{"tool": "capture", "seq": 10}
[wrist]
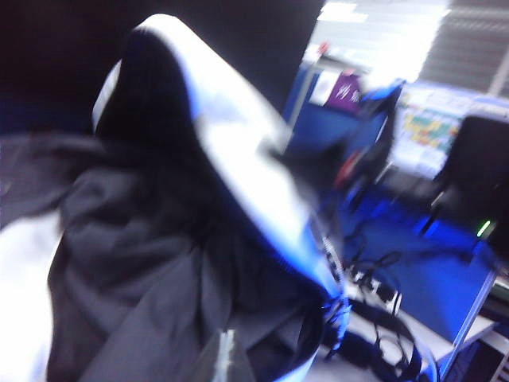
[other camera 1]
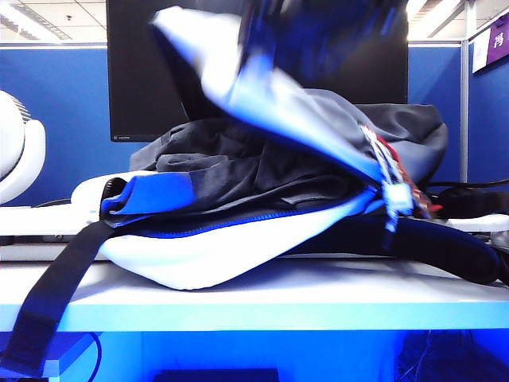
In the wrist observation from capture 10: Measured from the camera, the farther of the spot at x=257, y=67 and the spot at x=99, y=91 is the spot at x=257, y=67.
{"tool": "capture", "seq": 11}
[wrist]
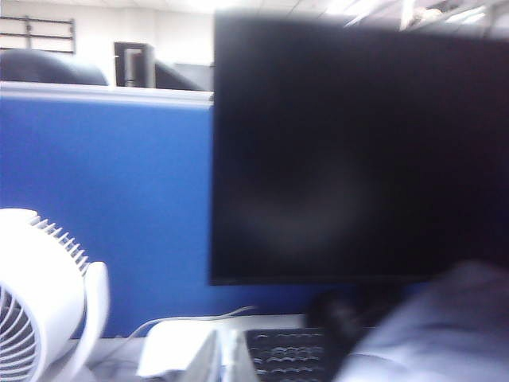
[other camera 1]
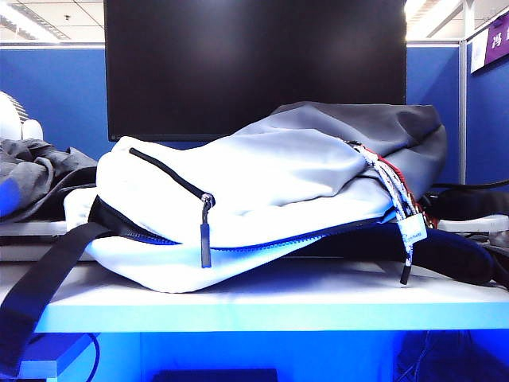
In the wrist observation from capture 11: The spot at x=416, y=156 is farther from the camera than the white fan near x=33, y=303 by 13 cm.
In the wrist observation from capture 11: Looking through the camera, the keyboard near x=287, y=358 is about 57 cm away.
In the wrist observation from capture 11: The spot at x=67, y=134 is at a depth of 55 cm.
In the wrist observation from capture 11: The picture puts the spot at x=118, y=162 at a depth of 58 cm.
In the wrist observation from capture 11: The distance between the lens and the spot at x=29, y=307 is 37 cm.
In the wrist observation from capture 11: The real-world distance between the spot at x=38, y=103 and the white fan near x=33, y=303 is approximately 30 cm.
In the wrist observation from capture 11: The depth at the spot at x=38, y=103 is 54 cm.
